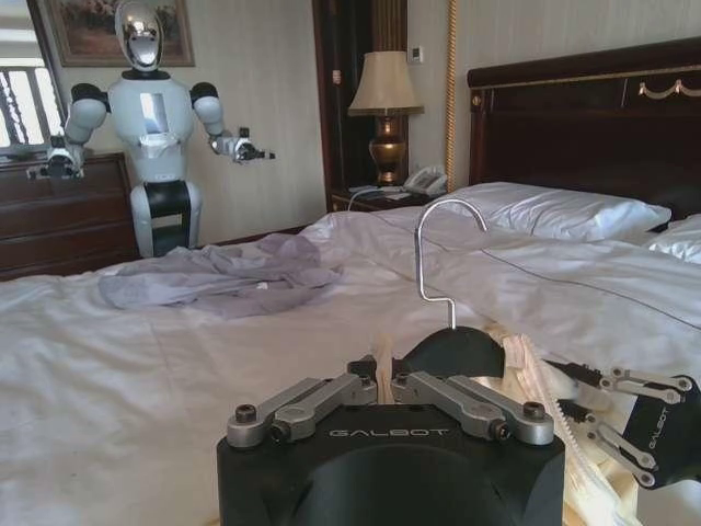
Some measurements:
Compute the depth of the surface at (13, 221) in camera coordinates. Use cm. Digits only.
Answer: 235.8
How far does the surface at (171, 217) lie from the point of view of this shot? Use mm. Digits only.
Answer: 2103
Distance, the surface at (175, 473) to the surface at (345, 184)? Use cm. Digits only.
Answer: 340.0
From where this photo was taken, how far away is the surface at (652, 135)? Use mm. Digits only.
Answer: 1498
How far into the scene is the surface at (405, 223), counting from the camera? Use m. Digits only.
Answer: 1.502
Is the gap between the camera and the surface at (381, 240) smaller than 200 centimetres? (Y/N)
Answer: Y
